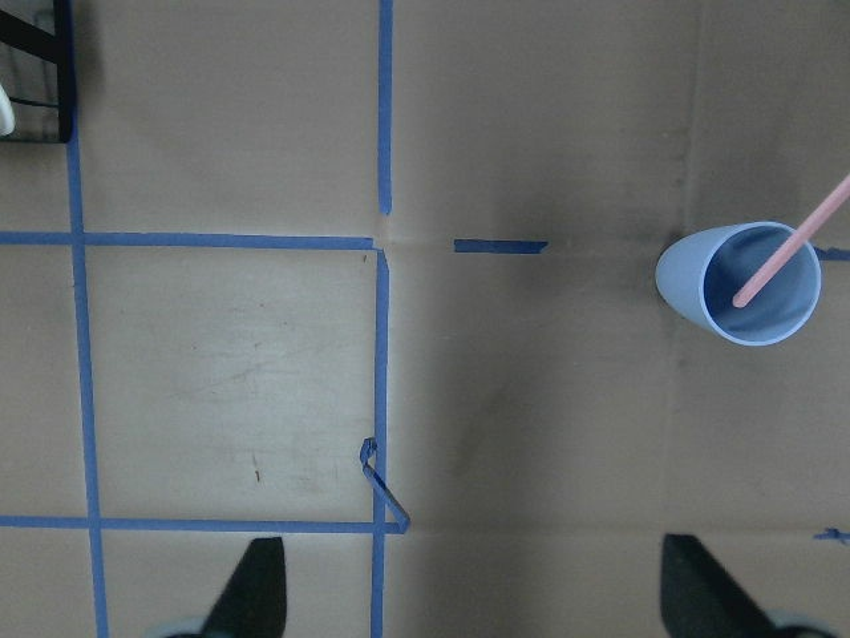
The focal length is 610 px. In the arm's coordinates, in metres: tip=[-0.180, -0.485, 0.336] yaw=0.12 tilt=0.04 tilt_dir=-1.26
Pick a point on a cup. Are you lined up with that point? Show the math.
Cup: pixel (685, 286)
Going straight down, the gripper lands at: (440, 330)
Offset right in the image ≈ 0.161 m
Offset up in the image ≈ 0.043 m
Image right, in the arm's axes = (cos(yaw), sin(yaw)) = (cos(0.12), sin(0.12)) = (0.993, 0.120)
Image up, in the arm's axes = (-sin(yaw), cos(yaw)) = (-0.120, 0.993)
Move = offset right × image right + offset up × image up = 0.161 × (0.993, 0.120) + 0.043 × (-0.120, 0.993) = (0.155, 0.062) m
Target = tip + move = (-0.180, -0.485) + (0.155, 0.062) = (-0.025, -0.423) m
Length of the move = √(0.155² + 0.062²) = 0.167 m
Lined up (within 0.02 m)? 0.167 ≥ 0.02, so no
